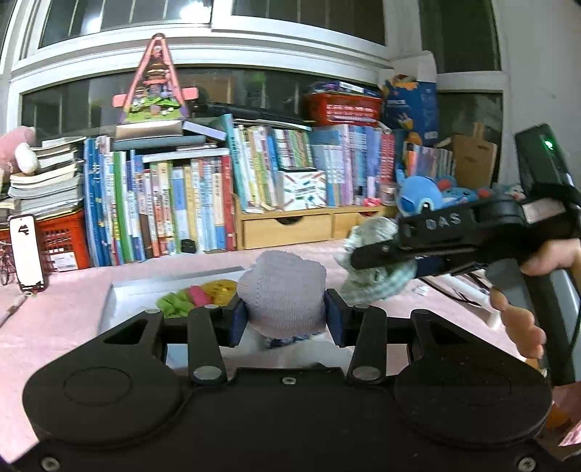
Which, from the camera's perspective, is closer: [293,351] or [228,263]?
[293,351]

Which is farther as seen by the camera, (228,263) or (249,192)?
(249,192)

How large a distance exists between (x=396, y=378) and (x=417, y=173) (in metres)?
0.806

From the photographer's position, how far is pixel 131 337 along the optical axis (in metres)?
0.077

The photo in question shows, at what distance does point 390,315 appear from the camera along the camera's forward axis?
409mm

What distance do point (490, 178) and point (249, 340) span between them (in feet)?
2.562

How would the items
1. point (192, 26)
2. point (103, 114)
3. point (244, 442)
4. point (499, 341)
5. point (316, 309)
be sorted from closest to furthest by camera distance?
point (244, 442), point (316, 309), point (499, 341), point (192, 26), point (103, 114)

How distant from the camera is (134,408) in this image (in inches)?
1.63

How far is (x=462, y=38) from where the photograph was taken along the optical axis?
62.5 cm

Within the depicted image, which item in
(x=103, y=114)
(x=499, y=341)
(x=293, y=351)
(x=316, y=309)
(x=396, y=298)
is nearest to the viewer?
(x=316, y=309)

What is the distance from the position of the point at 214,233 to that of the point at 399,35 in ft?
3.165

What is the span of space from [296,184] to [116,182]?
0.433 meters

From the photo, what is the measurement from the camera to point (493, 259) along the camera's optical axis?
15.6cm

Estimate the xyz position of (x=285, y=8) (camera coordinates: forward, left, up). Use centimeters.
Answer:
(73.9, 1.0, 79.5)

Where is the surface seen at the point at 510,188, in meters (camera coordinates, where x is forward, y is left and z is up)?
(0.507, -0.558, 0.102)

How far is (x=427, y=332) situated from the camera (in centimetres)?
7.4

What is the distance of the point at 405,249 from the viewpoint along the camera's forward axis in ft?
0.542

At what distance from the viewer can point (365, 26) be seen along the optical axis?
0.789 m

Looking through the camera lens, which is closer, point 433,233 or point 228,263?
point 433,233

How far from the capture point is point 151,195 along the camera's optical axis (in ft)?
1.835

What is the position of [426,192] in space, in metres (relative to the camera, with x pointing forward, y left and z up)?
(0.638, -0.358, 0.096)

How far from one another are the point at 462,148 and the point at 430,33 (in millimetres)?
501

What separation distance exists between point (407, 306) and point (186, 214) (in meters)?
0.524
